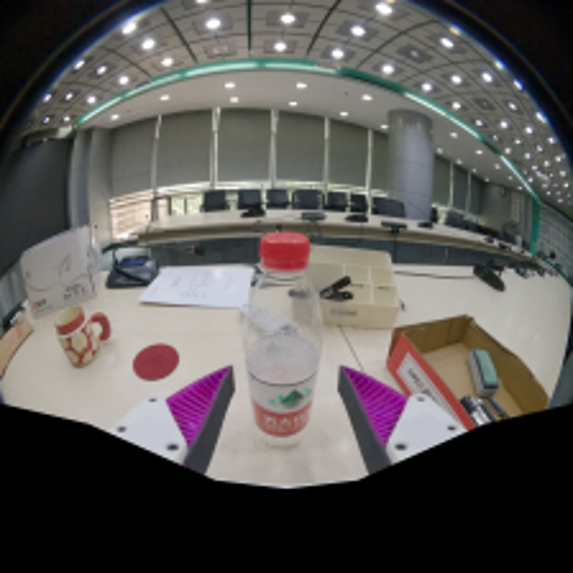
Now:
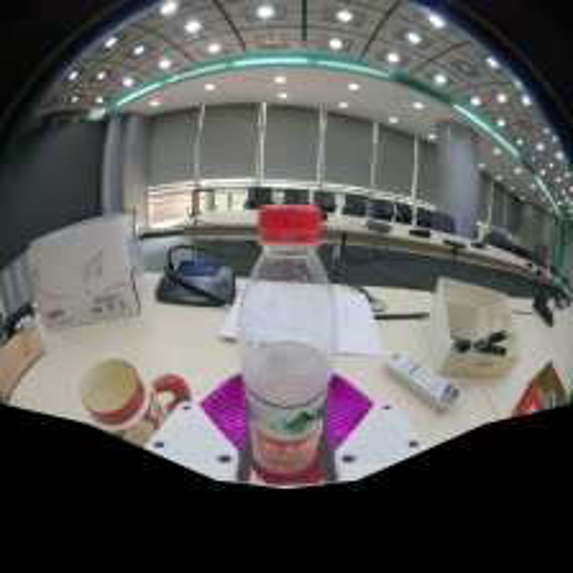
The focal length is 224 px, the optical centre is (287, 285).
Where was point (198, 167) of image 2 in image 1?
[155, 175]
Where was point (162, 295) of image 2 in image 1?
[109, 283]
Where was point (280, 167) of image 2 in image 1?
[233, 169]
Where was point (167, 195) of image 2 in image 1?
[129, 205]
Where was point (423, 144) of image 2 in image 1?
[377, 135]
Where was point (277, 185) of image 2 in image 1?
[231, 187]
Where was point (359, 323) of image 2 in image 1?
[236, 288]
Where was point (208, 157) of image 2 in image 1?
[165, 165]
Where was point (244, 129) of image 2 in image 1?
[198, 135]
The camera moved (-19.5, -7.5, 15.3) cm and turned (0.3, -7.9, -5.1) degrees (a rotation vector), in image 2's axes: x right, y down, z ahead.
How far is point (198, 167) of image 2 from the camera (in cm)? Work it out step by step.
Same point in image 1: (155, 175)
Lens distortion: too large to triangulate
Estimated depth ≈ 411.2 cm
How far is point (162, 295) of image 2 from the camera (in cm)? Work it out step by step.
Same point in image 1: (109, 283)
Lens distortion: too large to triangulate
Estimated depth ≈ 47.0 cm
